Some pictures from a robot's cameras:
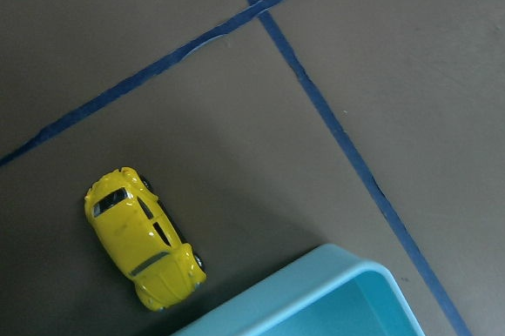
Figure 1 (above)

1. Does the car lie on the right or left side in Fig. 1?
left
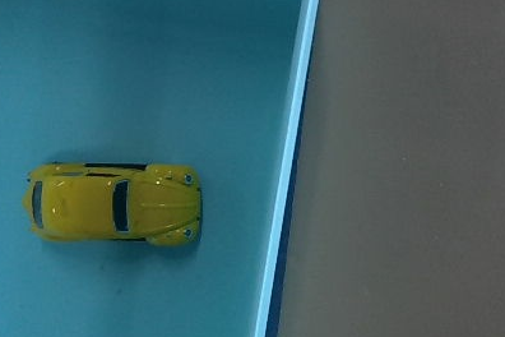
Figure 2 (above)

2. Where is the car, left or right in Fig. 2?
left
